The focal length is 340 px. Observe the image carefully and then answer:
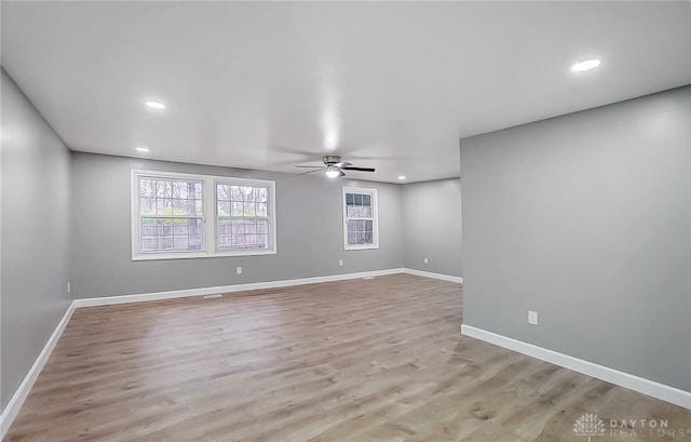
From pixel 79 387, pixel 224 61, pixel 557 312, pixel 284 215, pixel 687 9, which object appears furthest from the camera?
pixel 284 215

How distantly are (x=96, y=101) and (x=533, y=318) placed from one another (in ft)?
14.9

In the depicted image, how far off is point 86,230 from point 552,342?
20.9 ft

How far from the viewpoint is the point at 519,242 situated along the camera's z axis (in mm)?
3486

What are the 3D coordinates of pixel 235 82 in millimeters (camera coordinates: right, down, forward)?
(-827, -1042, 2531)

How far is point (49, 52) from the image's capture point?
6.82 feet

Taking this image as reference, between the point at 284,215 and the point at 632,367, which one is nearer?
the point at 632,367

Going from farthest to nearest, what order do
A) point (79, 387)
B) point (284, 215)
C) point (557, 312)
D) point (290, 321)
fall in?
point (284, 215)
point (290, 321)
point (557, 312)
point (79, 387)

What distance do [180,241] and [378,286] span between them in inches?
154

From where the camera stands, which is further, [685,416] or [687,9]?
[685,416]

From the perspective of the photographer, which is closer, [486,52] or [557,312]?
[486,52]

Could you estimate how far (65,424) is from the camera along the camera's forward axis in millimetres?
2188

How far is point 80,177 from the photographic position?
5160 millimetres

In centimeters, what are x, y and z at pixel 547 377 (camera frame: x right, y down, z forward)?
(173, 134, 288)

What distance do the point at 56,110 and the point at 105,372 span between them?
8.05 ft

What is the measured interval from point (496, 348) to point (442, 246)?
4.54 meters

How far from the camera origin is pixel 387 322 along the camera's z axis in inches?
175

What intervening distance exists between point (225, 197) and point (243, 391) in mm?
4534

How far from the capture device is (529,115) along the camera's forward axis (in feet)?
10.5

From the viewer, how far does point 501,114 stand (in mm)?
3189

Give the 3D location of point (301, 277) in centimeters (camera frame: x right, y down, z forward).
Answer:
(-95, 122, 731)

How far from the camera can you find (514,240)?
3533 millimetres

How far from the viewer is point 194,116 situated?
3.34m
